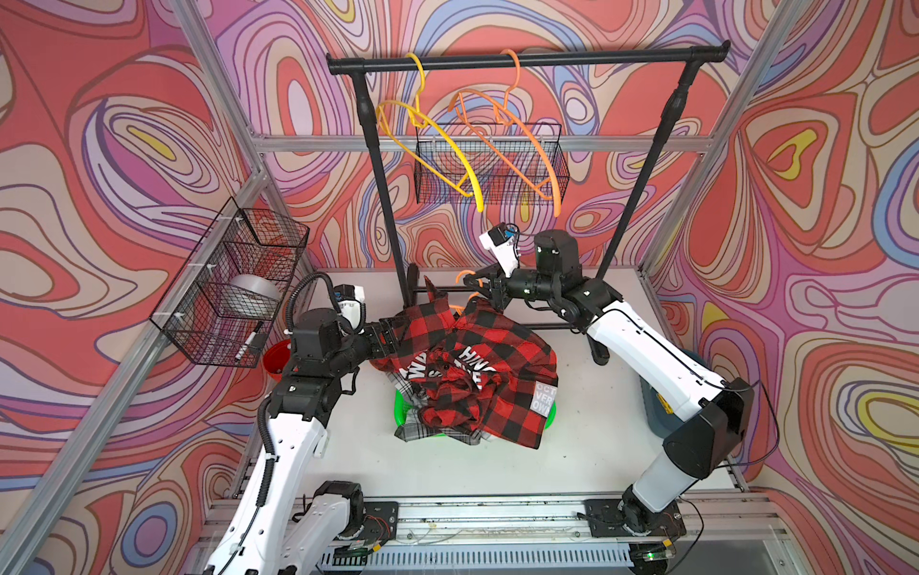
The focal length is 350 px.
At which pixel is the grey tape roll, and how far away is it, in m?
(257, 295), 0.713 m
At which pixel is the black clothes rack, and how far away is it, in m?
(685, 57), 0.599 m
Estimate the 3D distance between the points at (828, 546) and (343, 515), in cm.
89.4
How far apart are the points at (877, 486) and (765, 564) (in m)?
0.28
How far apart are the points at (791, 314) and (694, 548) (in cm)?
50.6
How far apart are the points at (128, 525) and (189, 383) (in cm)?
24.7
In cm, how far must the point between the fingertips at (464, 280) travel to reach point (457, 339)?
13.4
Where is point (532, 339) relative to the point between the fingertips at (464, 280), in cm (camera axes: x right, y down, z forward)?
14.0, 12.1, 0.7
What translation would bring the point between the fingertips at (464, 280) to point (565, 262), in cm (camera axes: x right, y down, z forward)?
16.0, -1.8, -15.3
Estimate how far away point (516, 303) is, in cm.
66.5
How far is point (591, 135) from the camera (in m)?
0.93
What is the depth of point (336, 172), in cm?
98.7
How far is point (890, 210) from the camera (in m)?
0.55
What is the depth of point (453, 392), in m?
0.74
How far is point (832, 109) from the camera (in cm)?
63.2
